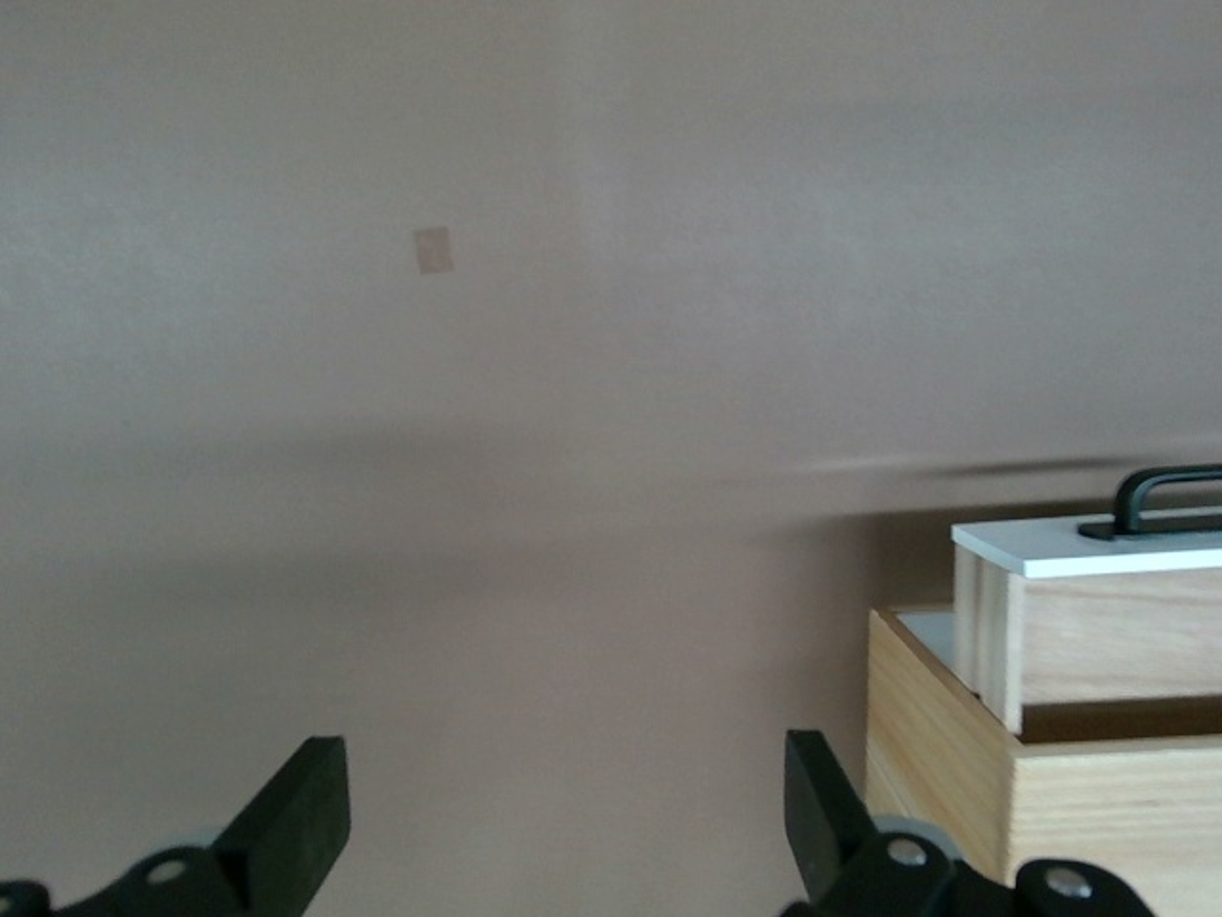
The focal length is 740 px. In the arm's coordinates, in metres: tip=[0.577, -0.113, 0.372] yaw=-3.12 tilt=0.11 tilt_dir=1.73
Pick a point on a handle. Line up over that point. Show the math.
Handle: pixel (1127, 524)
Spot straight below the gripper: (594, 447)
Offset right in the picture ≈ 0.286 m
Offset up in the picture ≈ -0.019 m
Picture right, in the arm's axes = (cos(yaw), sin(yaw)) = (cos(-3.12), sin(-3.12)) = (-1.000, -0.022)
Picture up, in the arm's axes = (-sin(yaw), cos(yaw)) = (0.022, -1.000)
Move = offset right × picture right + offset up × picture up = 0.286 × (-1.000, -0.022) + (-0.019) × (0.022, -1.000) = (-0.286, 0.013) m
New position = tip + move = (0.577, -0.113) + (-0.286, 0.013) = (0.291, -0.100) m
Length of the move = √((-0.286)² + 0.013²) = 0.286 m
Lined up before the move (within 0.02 m)? 0.286 ≥ 0.02, so no
